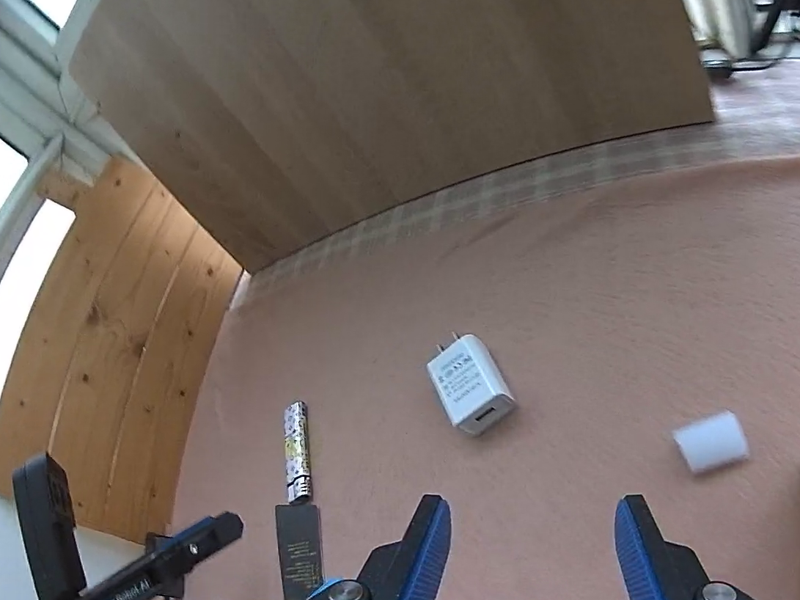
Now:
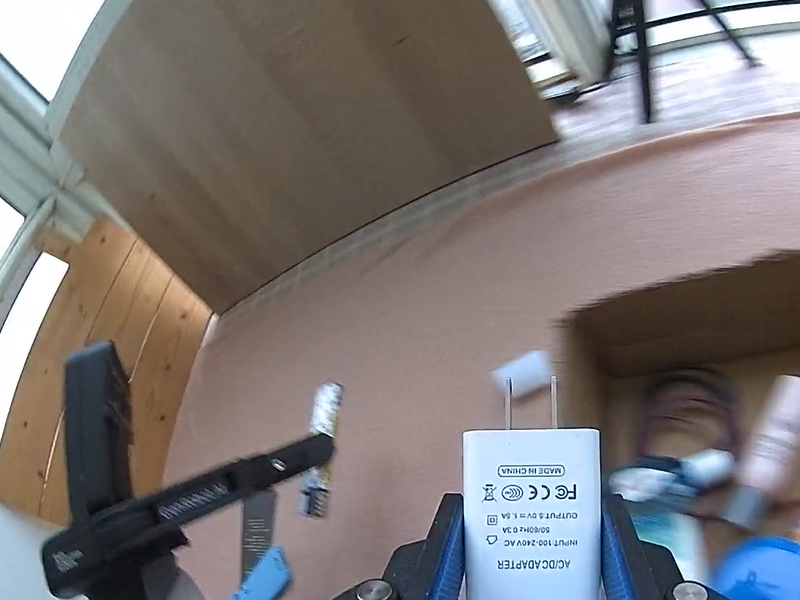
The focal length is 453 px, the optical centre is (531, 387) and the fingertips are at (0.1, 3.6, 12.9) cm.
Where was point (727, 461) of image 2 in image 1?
out of view
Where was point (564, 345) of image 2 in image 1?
out of view
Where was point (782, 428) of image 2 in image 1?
out of view
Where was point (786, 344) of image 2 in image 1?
out of view
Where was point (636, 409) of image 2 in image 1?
out of view
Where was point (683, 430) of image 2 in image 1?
out of view
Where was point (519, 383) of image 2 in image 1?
[705, 451]
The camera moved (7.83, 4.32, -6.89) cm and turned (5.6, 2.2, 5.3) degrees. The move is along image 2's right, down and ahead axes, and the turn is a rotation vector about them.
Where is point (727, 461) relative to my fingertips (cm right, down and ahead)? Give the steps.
Match in image 1: out of view, so can't triangulate
Depth ≈ 18.1 cm
Right of the camera ≈ 8.5 cm
Down from the camera ≈ 3.2 cm
Offset = (right, down, depth) - fingertips = (8.5, 3.2, 18.1) - (0.1, 3.6, 12.9) = (8.4, -0.4, 5.2) cm
Between the fingers? no
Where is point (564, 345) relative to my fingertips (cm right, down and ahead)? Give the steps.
Match in image 1: out of view, so can't triangulate
Depth ≈ 18.9 cm
Right of the camera = (x - centre x) · depth / focal length = (564 - 531) · 18.9 / 453 = 1.4 cm
Down from the camera = (y - centre y) · depth / focal length = (345 - 387) · 18.9 / 453 = -1.8 cm
Offset = (right, down, depth) - fingertips = (1.4, -1.8, 18.9) - (0.1, 3.6, 12.9) = (1.3, -5.4, 6.0) cm
Between the fingers? no
